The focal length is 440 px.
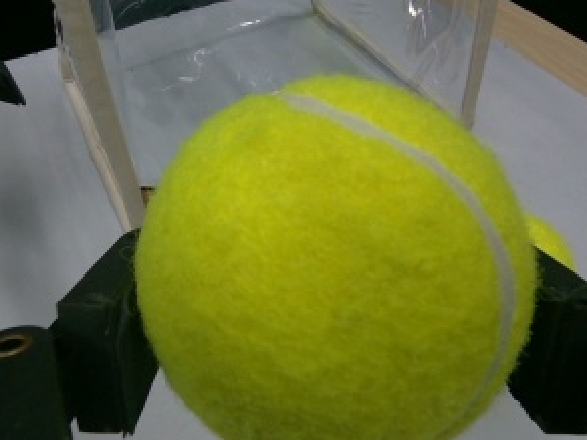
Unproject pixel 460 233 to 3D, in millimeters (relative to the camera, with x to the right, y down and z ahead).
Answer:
(19, 2, 51)

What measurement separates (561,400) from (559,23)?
5.587ft

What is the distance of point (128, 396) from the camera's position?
7.0 cm

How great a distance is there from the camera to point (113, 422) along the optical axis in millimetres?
70

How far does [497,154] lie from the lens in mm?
309

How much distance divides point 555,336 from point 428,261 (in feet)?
0.124

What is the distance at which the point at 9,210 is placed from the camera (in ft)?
0.918

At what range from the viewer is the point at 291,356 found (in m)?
0.052

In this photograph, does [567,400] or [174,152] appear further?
[174,152]

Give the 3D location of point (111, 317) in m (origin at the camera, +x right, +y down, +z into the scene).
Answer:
(-0.028, 0.015, 0.067)

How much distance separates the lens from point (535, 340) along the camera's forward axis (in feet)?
0.252

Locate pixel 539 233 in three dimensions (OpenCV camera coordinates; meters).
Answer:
(0.104, 0.006, 0.188)

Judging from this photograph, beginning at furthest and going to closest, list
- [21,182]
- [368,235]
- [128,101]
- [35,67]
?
[35,67] > [128,101] > [21,182] > [368,235]

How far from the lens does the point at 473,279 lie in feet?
0.172

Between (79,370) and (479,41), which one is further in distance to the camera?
(479,41)

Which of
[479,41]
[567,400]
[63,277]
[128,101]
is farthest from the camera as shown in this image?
[128,101]

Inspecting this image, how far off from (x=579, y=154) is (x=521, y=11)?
238 mm

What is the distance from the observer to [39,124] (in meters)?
0.332

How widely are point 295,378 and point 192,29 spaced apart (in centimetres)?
42.2

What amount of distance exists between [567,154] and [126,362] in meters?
0.329

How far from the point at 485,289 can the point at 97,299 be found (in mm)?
56

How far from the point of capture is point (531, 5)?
56.60 inches

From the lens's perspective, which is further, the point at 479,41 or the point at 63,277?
the point at 479,41
